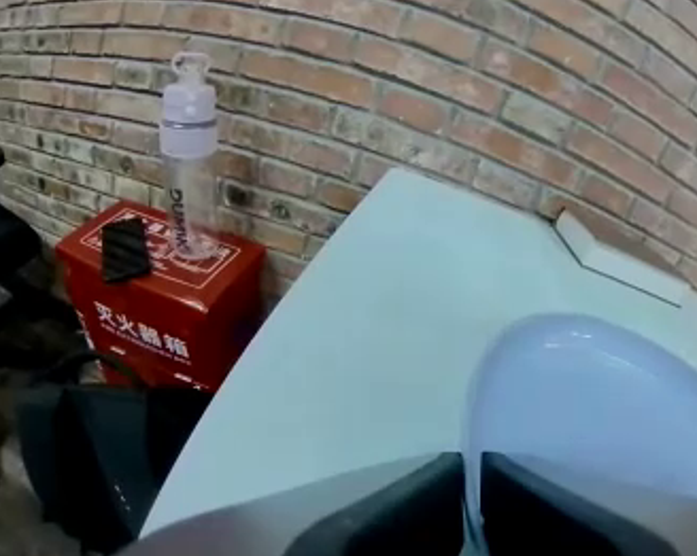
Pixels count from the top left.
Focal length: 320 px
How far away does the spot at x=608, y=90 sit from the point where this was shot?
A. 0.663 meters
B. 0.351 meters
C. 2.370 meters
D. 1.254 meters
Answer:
B. 0.351 meters
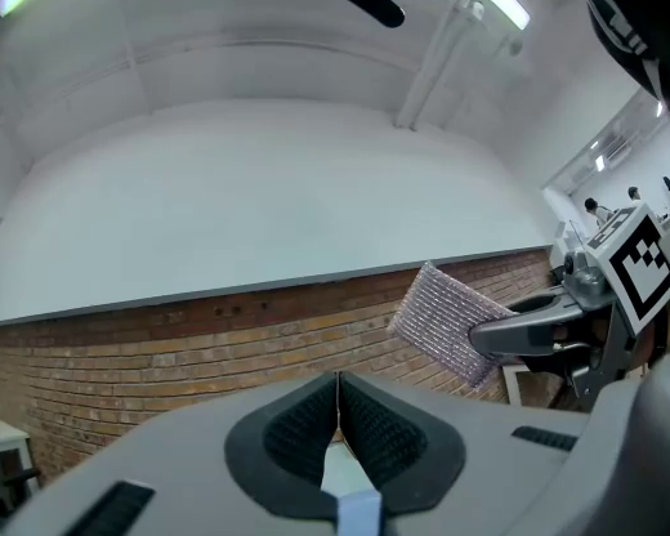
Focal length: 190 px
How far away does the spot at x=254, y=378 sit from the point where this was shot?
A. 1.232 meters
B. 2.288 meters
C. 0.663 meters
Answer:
C. 0.663 meters
